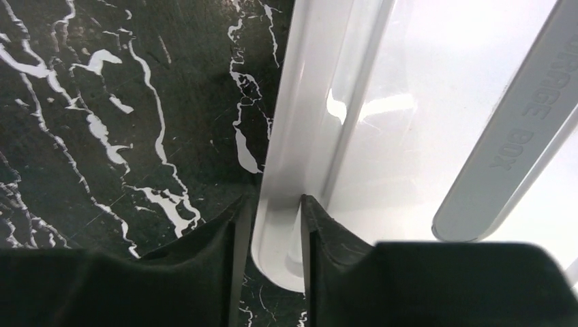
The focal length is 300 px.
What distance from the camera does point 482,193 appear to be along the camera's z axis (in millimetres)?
148

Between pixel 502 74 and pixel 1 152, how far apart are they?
244mm

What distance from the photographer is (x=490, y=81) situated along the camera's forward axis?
12.2 cm

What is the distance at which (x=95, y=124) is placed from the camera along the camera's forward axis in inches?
5.76

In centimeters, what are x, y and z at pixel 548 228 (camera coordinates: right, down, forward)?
(14.0, 3.3, 15.8)

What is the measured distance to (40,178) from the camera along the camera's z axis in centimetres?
16.2

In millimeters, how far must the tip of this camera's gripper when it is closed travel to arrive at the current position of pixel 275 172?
15

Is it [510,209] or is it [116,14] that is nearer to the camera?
[116,14]

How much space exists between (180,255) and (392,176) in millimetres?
109

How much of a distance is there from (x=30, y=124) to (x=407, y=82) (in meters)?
0.182

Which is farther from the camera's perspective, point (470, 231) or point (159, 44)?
point (470, 231)

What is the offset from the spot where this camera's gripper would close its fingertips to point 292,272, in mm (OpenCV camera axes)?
(10, 47, 31)

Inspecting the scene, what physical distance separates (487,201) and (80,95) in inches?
8.17

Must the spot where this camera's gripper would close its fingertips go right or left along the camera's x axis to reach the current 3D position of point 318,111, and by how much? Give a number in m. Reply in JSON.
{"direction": "right", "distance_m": 0.021}

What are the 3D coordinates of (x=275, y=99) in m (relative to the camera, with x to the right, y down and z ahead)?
(-0.007, -0.032, 0.140)

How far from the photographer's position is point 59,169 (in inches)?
6.27

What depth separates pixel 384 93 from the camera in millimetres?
128

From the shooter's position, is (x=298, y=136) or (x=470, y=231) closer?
(x=298, y=136)

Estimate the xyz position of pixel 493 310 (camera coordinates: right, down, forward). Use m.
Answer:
(0.021, 0.014, 0.029)

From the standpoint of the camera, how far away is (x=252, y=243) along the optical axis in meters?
0.172

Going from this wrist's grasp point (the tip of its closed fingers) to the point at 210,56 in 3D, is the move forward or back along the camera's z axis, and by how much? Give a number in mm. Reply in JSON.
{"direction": "back", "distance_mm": 19}

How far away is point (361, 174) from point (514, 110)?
0.234 feet

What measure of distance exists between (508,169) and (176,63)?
0.536 ft

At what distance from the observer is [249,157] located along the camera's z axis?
155mm

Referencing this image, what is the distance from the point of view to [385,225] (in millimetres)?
163
